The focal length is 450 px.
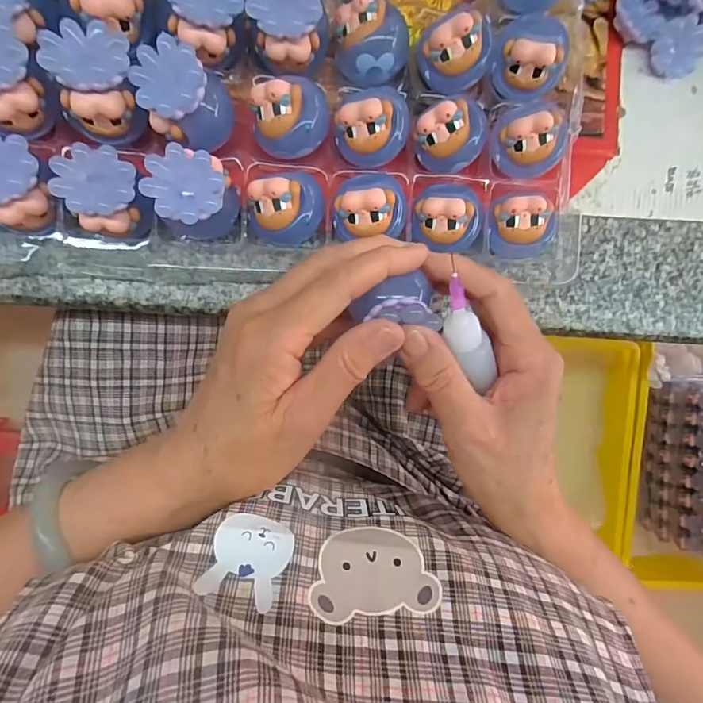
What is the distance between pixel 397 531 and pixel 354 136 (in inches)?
7.98

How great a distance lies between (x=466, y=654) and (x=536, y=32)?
306 mm

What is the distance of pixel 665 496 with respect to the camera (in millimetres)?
1071

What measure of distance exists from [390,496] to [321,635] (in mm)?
103

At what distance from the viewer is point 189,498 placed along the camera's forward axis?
0.643ft

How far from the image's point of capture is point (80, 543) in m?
0.199

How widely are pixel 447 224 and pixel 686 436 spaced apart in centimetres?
109.3

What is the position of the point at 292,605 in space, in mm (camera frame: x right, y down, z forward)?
(-22, 95, 168)

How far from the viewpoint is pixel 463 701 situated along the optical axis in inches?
5.97

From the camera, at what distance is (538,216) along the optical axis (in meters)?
0.255

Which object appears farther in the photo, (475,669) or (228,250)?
(228,250)

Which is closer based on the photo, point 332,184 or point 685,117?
point 332,184

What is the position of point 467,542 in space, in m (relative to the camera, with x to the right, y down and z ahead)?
(0.053, 0.087, 0.205)

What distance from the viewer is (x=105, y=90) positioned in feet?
0.688

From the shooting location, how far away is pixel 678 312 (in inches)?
12.50

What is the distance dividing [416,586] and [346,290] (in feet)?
0.410

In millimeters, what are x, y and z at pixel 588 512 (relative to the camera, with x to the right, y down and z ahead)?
(590, 402, 1116)

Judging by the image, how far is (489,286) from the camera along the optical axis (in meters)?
0.209

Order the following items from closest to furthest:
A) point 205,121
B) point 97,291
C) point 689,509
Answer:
point 205,121
point 97,291
point 689,509

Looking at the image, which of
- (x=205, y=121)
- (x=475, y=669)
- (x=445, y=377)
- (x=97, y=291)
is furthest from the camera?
(x=97, y=291)

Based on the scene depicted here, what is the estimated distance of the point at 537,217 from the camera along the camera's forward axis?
0.255 m

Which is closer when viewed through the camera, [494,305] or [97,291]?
[494,305]

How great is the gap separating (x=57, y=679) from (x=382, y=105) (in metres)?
0.266
